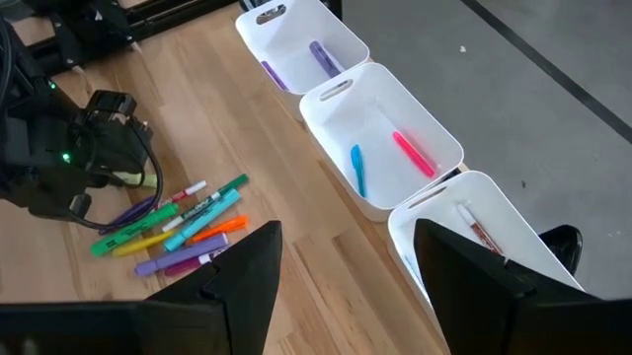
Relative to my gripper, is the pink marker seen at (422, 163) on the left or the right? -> I'm going with right.
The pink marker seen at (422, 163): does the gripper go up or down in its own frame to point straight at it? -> In the gripper's own frame, pointing straight at the pink marker seen at (422, 163) requires the gripper to move down.
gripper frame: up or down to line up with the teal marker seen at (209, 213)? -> For pointing at the teal marker seen at (209, 213), the required vertical shift in the tool frame is down.
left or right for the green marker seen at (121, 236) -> From what I can see, left.
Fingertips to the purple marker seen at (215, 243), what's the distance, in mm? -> That's about 353 millimetres.
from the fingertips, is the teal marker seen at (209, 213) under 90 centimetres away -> Yes.
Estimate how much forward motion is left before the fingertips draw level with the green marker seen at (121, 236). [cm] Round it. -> Close to 28 centimetres.
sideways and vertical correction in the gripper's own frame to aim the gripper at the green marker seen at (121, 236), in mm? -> Move 282 millimetres to the left and 169 millimetres down.
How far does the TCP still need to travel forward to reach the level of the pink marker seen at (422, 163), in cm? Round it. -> Looks like 34 centimetres.
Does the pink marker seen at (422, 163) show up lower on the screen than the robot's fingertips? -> No.
